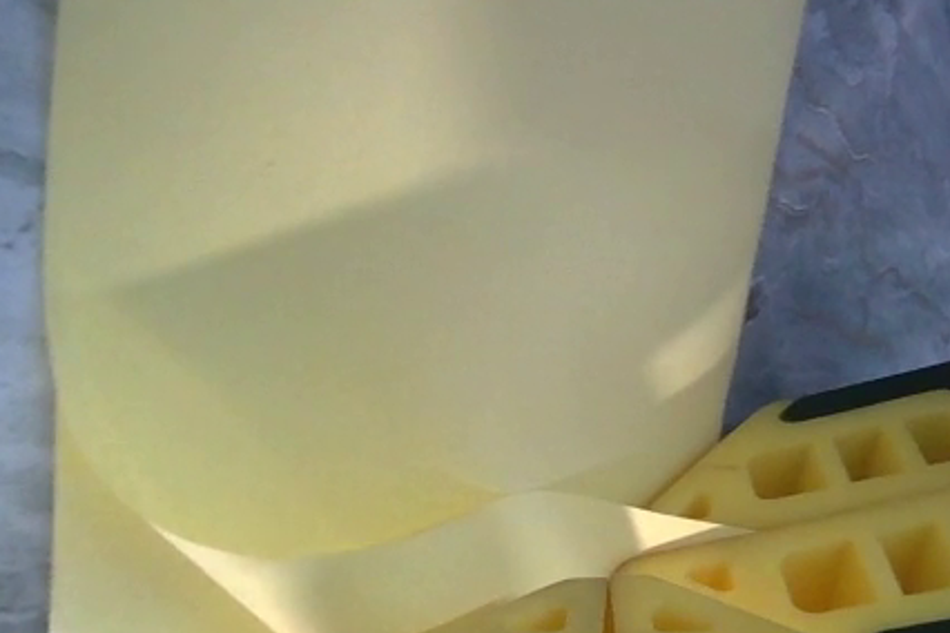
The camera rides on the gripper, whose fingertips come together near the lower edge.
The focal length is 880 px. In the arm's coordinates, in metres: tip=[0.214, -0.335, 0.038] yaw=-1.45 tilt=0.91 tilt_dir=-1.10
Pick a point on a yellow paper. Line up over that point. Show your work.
Yellow paper: at (429, 34)
Going straight down, the gripper lands at: (464, 559)
Offset right in the picture: about -0.004 m
Offset up in the picture: about 0.062 m
Picture right, in the arm's axes = (cos(yaw), sin(yaw)) = (cos(-1.45), sin(-1.45)) = (0.121, -0.993)
Picture up, in the arm's axes = (-sin(yaw), cos(yaw)) = (0.993, 0.121)
Move = offset right * picture right + offset up * picture up = -0.004 * (0.121, -0.993) + 0.062 * (0.993, 0.121) = (0.061, 0.011) m
Target = tip + move = (0.214, -0.335) + (0.061, 0.011) = (0.275, -0.324) m
Distance to move = sqrt(0.061^2 + 0.011^2) = 0.062 m
Lined up before the move (within 0.02 m)? 0.062 >= 0.02, so no
